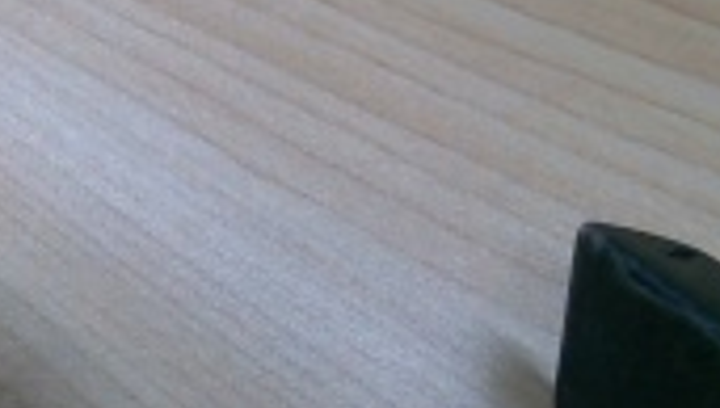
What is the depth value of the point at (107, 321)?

4.3 inches

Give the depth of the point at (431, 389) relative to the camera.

4.3 inches

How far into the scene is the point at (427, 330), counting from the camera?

4.5 inches

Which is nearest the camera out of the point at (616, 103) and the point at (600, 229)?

the point at (600, 229)

